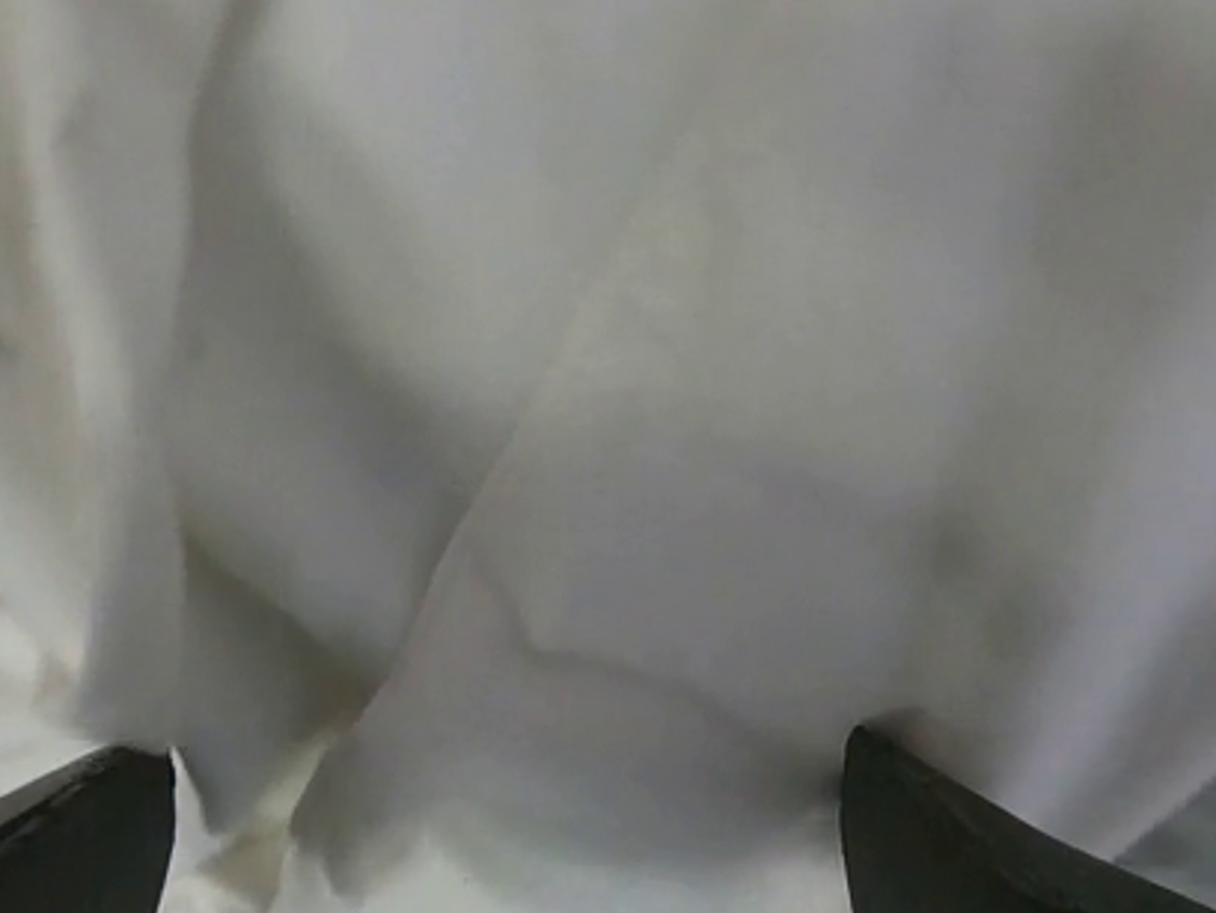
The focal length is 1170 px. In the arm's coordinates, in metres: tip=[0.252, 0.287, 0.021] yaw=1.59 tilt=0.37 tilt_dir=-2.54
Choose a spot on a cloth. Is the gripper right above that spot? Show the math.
Cloth: at (563, 367)
Where the gripper would land: (507, 755)
Gap right in the picture: about 0.006 m
Gap up in the picture: about 0.050 m
Picture right, in the arm's axes = (cos(yaw), sin(yaw)) = (cos(1.59), sin(1.59)) = (-0.019, 1.000)
Picture up, in the arm's axes = (-sin(yaw), cos(yaw)) = (-1.000, -0.019)
Move = gap right * picture right + gap up * picture up = 0.006 * (-0.019, 1.000) + 0.050 * (-1.000, -0.019) = (-0.050, 0.005) m
New position = tip + move = (0.252, 0.287) + (-0.050, 0.005) = (0.202, 0.292) m
Distance to move = sqrt((-0.050)^2 + 0.005^2) = 0.050 m
Lined up (within 0.02 m)? 0.050 >= 0.02, so no
